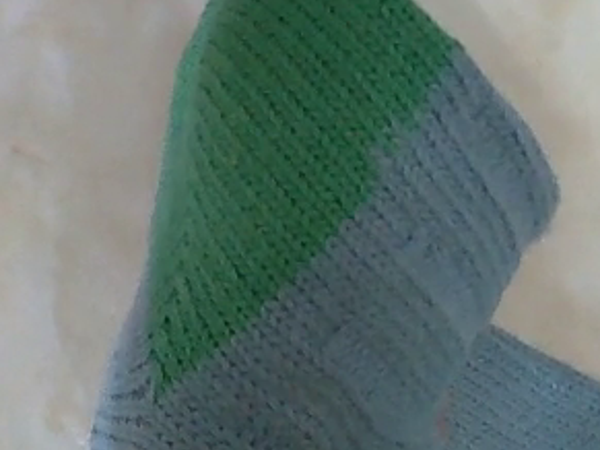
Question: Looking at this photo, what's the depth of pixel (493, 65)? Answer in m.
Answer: around 0.146 m

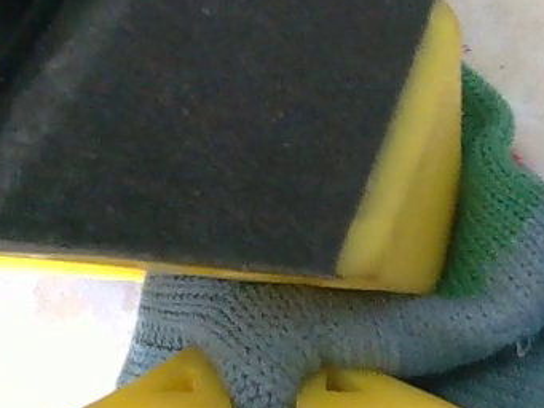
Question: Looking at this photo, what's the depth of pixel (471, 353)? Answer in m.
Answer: around 0.088 m

